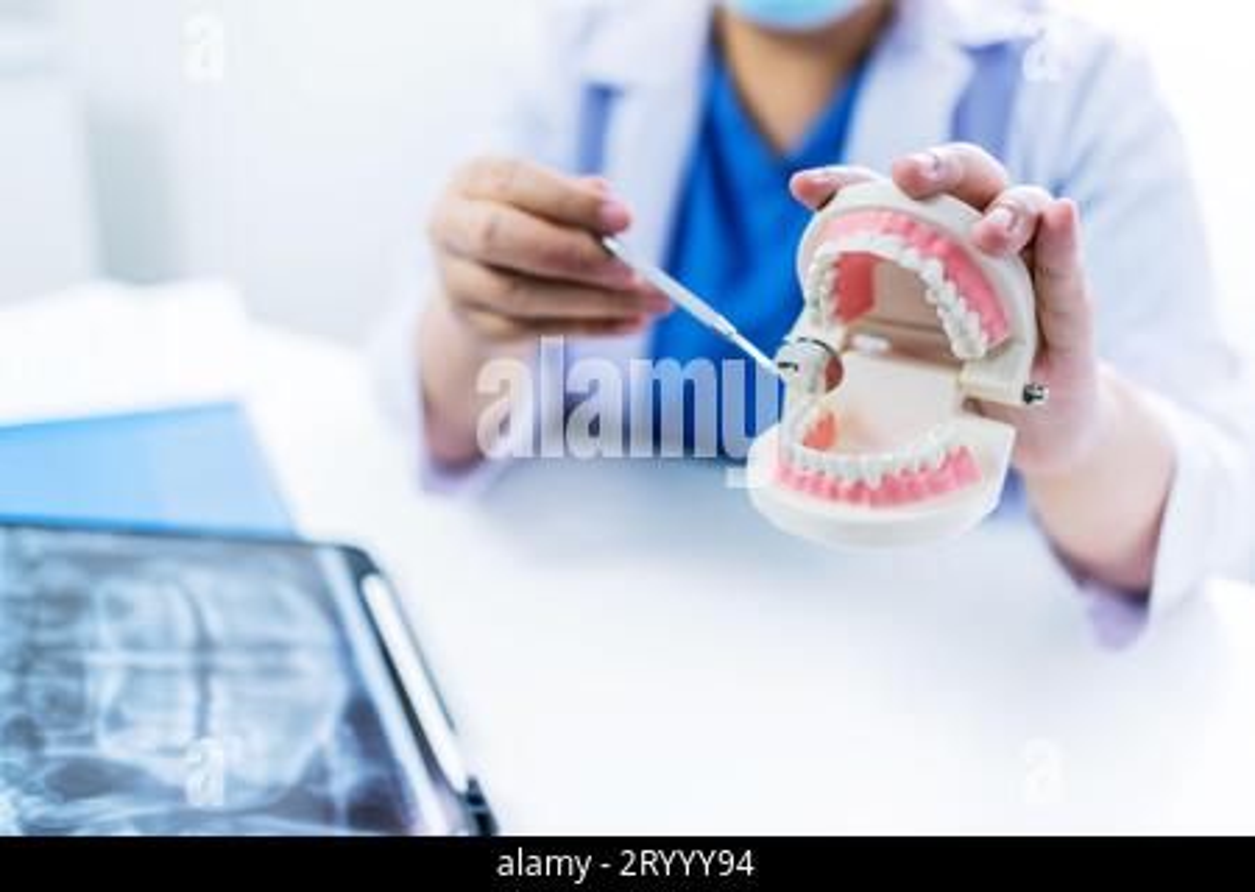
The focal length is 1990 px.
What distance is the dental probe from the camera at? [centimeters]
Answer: 67.9 cm.
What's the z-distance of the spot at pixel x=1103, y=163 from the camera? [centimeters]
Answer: 73.6 cm.
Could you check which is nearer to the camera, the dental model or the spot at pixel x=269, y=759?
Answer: The dental model.
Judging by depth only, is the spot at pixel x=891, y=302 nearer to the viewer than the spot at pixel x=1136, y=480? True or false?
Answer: True.
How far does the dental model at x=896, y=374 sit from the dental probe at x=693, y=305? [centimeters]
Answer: 8.3 cm.
